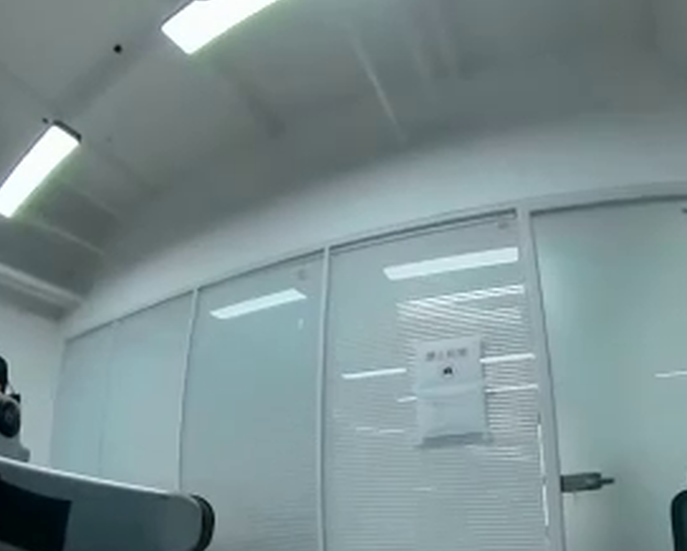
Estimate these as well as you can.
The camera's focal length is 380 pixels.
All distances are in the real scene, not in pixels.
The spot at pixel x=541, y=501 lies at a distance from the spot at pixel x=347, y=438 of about 3.1 feet.
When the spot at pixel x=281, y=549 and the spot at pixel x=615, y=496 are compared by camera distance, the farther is the spot at pixel x=281, y=549.
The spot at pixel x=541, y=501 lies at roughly 3.9 feet from the camera.
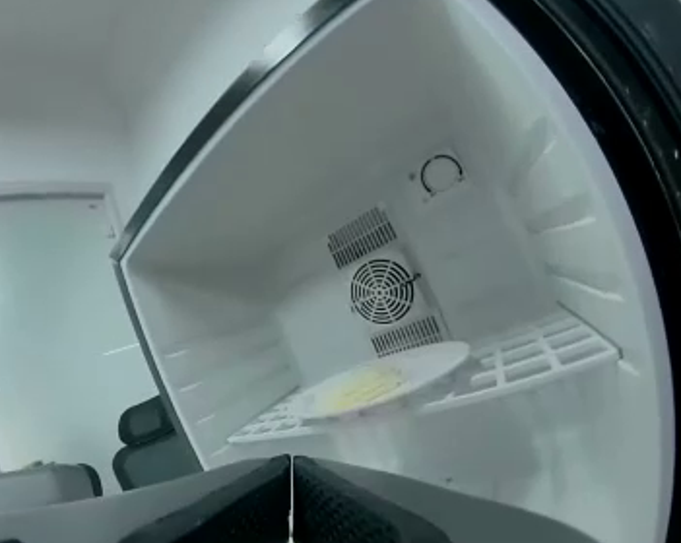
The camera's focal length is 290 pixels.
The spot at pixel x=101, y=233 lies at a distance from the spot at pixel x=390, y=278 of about 5.5 feet.
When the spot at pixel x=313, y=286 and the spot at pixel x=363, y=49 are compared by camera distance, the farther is the spot at pixel x=313, y=286.
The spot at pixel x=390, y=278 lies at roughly 1.2 feet from the camera.
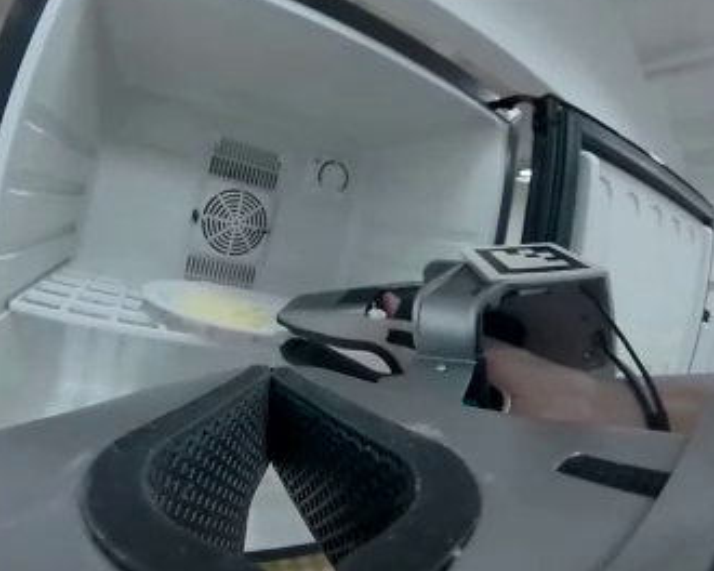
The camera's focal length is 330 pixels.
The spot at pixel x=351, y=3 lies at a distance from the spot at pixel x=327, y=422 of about 0.8 feet.
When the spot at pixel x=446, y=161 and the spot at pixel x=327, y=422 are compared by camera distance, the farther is the spot at pixel x=446, y=161.
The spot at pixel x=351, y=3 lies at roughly 0.6 feet from the camera.
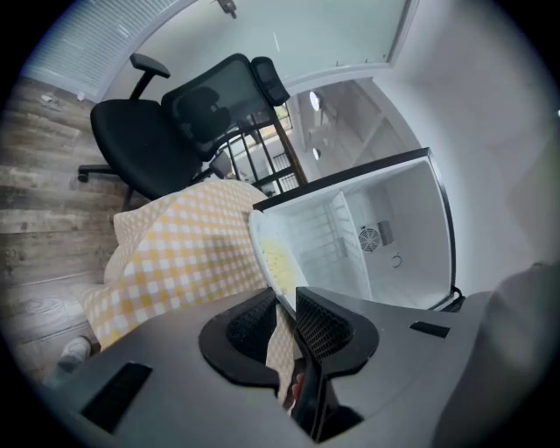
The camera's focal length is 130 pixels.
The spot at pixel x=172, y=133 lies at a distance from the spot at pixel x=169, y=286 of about 2.7 feet.
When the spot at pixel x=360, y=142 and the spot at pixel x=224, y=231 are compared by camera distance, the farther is the spot at pixel x=360, y=142.
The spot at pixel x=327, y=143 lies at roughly 11.3 feet from the camera.
